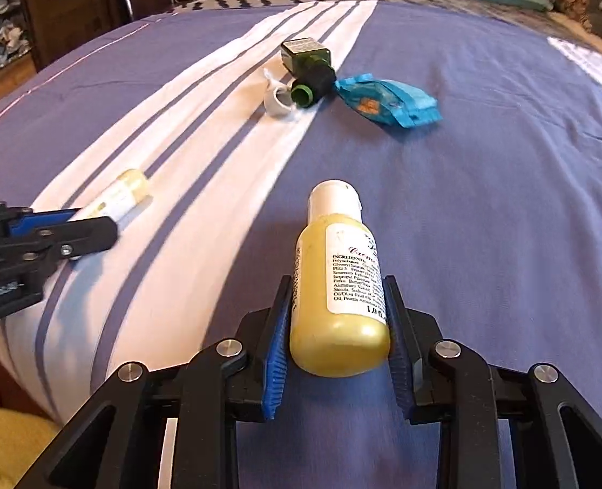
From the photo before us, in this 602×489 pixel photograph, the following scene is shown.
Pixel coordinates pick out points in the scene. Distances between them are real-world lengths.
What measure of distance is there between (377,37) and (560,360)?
46.3 centimetres

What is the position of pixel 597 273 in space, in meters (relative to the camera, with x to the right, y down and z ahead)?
(0.155, 0.022, 0.125)

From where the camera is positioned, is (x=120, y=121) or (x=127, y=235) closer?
(x=127, y=235)

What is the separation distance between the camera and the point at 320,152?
21.1 centimetres

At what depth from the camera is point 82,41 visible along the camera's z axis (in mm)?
1090

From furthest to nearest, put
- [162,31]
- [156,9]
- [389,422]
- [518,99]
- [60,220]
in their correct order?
[156,9], [162,31], [518,99], [60,220], [389,422]

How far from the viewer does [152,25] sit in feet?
2.181

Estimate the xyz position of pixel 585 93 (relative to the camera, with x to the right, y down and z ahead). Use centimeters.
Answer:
(40.5, -20.6, 30.8)

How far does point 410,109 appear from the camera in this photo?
20.8 cm

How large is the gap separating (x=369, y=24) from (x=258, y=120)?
1.245 ft

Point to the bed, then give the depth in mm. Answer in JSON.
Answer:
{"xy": [550, 202], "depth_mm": 161}

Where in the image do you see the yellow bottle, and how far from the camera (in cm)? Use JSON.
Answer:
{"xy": [337, 283], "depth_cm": 9.9}

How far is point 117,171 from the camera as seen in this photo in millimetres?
221

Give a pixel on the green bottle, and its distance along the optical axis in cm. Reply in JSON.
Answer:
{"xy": [306, 59], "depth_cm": 28.7}

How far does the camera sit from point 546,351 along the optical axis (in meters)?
0.109

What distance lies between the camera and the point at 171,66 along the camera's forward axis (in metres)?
0.386

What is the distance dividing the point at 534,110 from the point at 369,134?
196 mm

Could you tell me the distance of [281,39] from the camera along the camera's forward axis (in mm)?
427

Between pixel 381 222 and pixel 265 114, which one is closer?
pixel 381 222

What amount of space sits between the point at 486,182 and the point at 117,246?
0.220m
